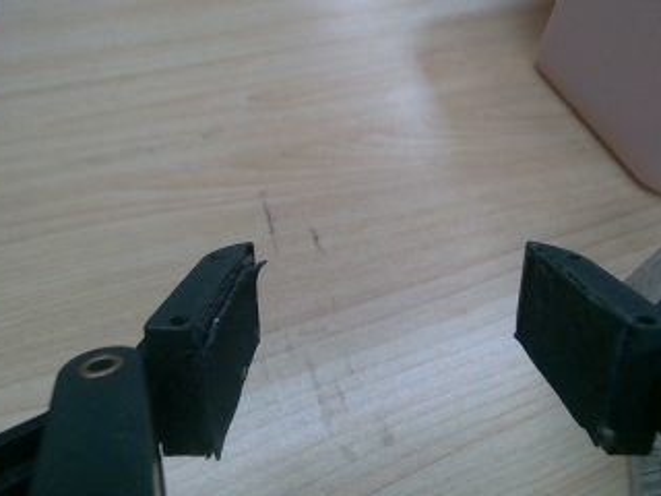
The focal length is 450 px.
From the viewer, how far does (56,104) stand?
0.928 feet

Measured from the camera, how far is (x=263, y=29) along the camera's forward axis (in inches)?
13.11

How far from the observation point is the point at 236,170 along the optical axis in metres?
0.256

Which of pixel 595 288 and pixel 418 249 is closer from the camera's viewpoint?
pixel 595 288

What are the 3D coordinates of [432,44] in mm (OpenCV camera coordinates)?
(76, -151, 329)

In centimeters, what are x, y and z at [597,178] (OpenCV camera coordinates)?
(15.8, -4.1, 25.9)

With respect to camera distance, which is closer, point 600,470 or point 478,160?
point 600,470

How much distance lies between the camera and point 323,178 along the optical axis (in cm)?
25.4

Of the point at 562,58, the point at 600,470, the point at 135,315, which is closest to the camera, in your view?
the point at 600,470

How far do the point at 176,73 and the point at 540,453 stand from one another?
0.301 metres

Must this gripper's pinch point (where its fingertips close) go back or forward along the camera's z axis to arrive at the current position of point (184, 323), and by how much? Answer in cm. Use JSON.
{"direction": "back", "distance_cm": 4.1}

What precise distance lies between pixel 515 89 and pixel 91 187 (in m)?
0.273

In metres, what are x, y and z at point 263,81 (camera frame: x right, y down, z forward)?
(-0.045, -0.111, 0.300)

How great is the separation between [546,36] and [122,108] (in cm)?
28.0

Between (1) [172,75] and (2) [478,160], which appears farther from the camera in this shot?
(1) [172,75]

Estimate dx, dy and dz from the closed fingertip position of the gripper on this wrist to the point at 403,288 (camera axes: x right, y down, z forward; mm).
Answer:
(23, 12, 104)

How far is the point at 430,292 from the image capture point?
0.216 m

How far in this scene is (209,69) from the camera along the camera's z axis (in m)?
0.305

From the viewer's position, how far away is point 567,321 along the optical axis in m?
0.083

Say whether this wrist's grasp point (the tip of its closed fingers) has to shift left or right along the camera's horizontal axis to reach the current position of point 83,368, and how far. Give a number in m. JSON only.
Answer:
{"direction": "left", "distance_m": 0.050}

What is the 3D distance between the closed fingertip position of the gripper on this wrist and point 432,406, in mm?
99

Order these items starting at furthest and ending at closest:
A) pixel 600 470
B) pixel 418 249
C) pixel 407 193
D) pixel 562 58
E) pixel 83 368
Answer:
pixel 562 58
pixel 407 193
pixel 418 249
pixel 600 470
pixel 83 368

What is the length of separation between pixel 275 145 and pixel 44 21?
8.44 inches

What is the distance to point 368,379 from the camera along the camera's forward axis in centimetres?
19.2

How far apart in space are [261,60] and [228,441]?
24.6cm

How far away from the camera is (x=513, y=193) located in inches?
9.92
